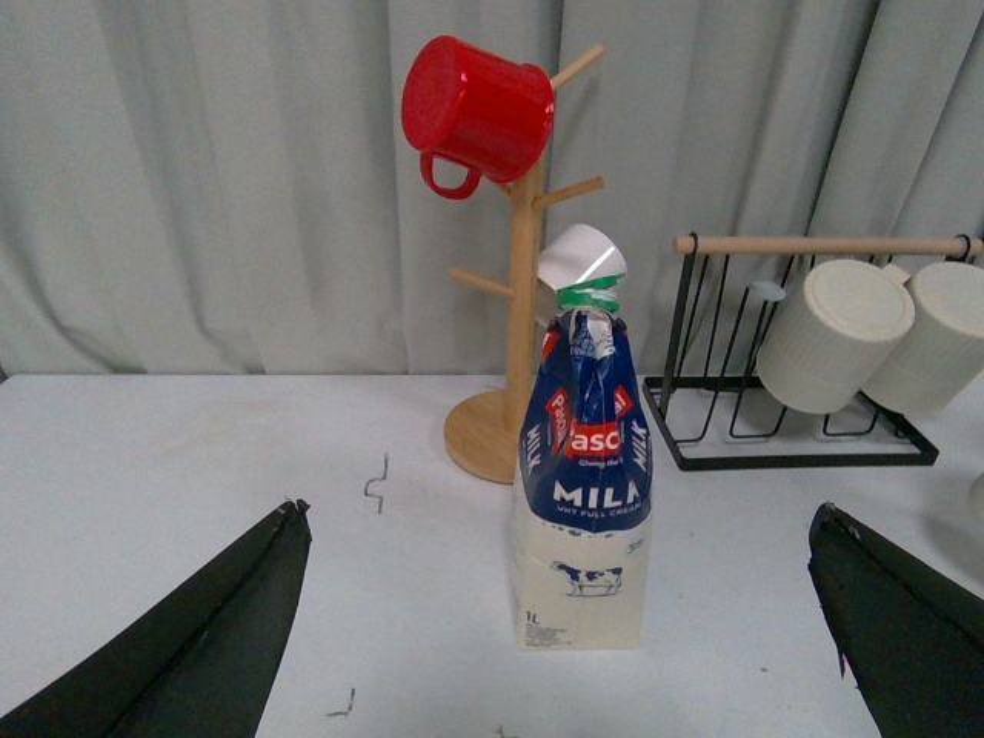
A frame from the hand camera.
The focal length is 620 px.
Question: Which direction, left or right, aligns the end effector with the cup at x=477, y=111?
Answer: Left.

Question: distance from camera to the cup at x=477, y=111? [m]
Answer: 0.344m.

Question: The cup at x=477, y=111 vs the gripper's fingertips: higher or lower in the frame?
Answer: Higher.

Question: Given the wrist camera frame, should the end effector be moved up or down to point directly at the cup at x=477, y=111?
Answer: Up.

